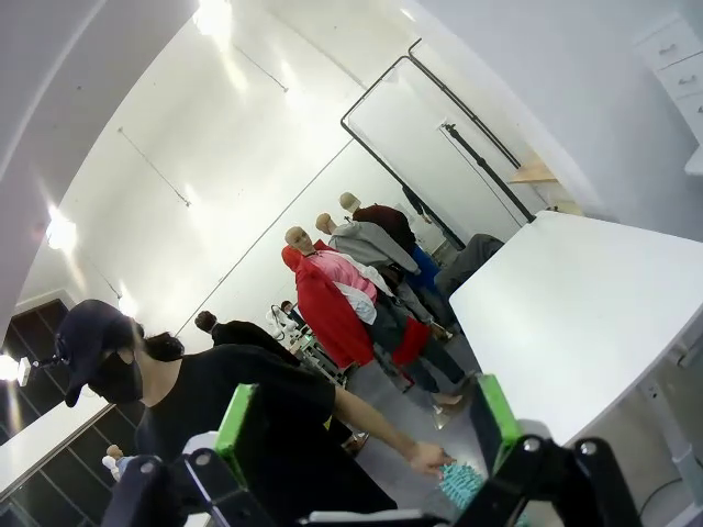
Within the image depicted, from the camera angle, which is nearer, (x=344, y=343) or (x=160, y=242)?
(x=344, y=343)

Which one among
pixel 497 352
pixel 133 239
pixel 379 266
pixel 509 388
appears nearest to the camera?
pixel 509 388

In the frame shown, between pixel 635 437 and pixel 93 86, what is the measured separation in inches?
125.08

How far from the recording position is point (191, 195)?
17.443ft

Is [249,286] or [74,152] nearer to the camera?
[74,152]

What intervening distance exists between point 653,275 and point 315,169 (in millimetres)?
4928

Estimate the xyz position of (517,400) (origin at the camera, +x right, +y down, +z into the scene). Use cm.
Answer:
(36.8, 28.1, 79.5)

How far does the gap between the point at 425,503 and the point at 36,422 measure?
675.6 cm

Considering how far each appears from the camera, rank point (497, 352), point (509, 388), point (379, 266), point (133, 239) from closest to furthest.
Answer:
1. point (509, 388)
2. point (497, 352)
3. point (379, 266)
4. point (133, 239)

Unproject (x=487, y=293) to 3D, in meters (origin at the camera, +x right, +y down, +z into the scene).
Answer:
(0.500, 0.074, 1.405)

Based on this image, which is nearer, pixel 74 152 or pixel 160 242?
pixel 74 152

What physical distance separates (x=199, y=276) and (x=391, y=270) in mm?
3397

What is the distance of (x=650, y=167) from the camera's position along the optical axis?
111.7cm

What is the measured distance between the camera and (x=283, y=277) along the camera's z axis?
220.67 inches

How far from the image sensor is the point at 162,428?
2.474 ft

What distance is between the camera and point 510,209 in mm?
3518

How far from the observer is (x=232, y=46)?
486.1 centimetres

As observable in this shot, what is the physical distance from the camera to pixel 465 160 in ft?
11.378

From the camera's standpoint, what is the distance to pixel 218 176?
5.270m

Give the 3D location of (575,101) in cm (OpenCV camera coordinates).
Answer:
(75.9, -58.5, 110.8)

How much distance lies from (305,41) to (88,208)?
4.239m

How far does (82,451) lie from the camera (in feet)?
17.959

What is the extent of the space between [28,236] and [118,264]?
3.915m
